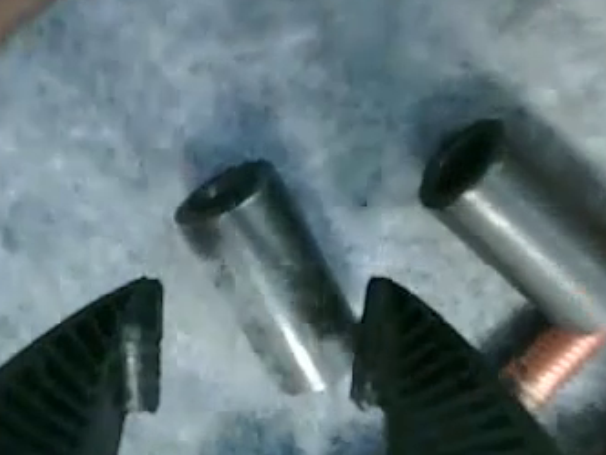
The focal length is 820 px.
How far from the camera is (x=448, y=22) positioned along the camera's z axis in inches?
5.23

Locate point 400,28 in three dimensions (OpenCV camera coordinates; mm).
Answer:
(16, -32, 132)

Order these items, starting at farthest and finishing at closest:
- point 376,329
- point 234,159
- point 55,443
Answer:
point 234,159, point 376,329, point 55,443

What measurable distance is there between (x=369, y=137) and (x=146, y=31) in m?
0.041

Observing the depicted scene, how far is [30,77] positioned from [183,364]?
0.189 feet

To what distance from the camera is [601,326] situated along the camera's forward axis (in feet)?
0.457

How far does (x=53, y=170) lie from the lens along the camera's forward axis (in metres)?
0.135

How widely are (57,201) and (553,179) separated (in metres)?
0.081

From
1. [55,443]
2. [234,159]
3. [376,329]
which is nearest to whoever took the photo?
[55,443]

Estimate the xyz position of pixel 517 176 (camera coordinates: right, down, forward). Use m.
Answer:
(0.032, -0.008, 0.128)

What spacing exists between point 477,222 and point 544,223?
0.034ft

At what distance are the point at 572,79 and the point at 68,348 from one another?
90 millimetres

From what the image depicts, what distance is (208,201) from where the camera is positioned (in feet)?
0.430

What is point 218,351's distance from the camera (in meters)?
0.150

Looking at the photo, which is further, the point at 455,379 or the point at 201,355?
the point at 201,355

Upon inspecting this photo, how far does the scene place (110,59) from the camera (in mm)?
129

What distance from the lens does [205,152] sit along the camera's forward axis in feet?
0.447

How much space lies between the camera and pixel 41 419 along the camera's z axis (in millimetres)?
96

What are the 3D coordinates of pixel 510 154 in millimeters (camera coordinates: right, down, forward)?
(31, -11, 127)

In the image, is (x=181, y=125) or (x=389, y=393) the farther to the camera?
(x=181, y=125)

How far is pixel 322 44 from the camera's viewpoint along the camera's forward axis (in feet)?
0.433

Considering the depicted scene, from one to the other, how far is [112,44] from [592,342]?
3.69 inches
